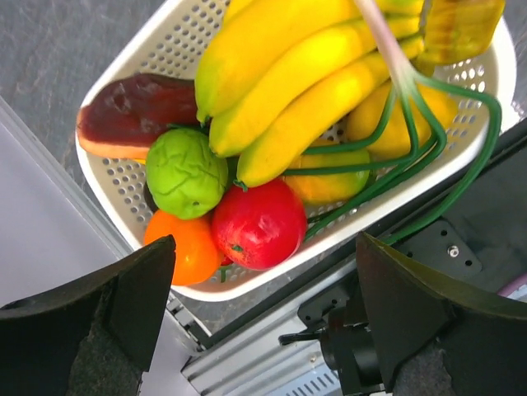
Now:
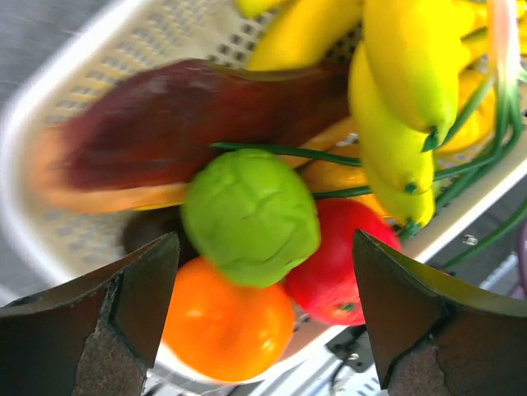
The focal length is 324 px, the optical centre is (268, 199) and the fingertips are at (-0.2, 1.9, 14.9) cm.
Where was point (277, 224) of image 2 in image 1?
[172, 172]
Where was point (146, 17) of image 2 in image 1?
[155, 48]
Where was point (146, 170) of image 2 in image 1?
[125, 135]
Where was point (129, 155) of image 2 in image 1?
[113, 125]
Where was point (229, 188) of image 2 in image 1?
[157, 149]
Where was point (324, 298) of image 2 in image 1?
[220, 236]
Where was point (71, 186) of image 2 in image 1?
[88, 138]
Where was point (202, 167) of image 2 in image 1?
[157, 137]
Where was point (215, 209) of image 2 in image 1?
[149, 160]
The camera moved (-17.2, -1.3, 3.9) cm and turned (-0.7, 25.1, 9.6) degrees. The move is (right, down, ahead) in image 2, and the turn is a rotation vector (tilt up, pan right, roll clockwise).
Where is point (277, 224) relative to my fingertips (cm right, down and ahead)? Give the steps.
Match in image 1: (172, 172)
Lens distortion: small
Corrected for the turn = (172, 172) rotated by (0.7, -25.1, -9.6) degrees = (-24, 195)
Parallax in x = -24 − 277 = -301 px
Pixels from centre = -24 − 268 = -292 px
Depth = (focal length × move right − pixels from centre × move ahead) ÷ parallax = (324 × (-17.2) − (-292) × 3.9) ÷ (-301) = (-5572.8 − (-1138.8)) ÷ (-301) = -4434 ÷ (-301) = 14.7 cm
Right of the camera = (x − centre x) × depth ÷ focal length = (277 − 268) × 14.7 ÷ 324 = 0.4 cm
Down from the camera = (y − centre y) × depth ÷ focal length = (224 − 199) × 14.7 ÷ 324 = 1.1 cm
Offset = (right, down, depth) − fingertips = (0.4, 1.1, 14.7) − (-0.2, 1.9, 14.9) = (0.6, -0.8, -0.2) cm
Between the fingers? yes
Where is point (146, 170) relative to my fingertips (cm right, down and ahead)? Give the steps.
Match in image 1: (125, 135)
Lens distortion: small
Corrected for the turn = (125, 135) rotated by (0.7, -25.1, -9.6) degrees = (-119, 154)
Parallax in x = -119 − 146 = -265 px
Pixels from centre = -119 − 268 = -387 px
Depth = (focal length × move right − pixels from centre × move ahead) ÷ parallax = (324 × (-17.2) − (-387) × 3.9) ÷ (-265) = (-5572.8 − (-1509.3)) ÷ (-265) = -4063.5 ÷ (-265) = 15.3 cm
Right of the camera = (x − centre x) × depth ÷ focal length = (146 − 268) × 15.3 ÷ 324 = -5.8 cm
Down from the camera = (y − centre y) × depth ÷ focal length = (170 − 199) × 15.3 ÷ 324 = -1.4 cm
Offset = (right, down, depth) − fingertips = (-5.8, -1.4, 15.3) − (-0.2, 1.9, 14.9) = (-5.6, -3.3, 0.4) cm
Between the fingers? no
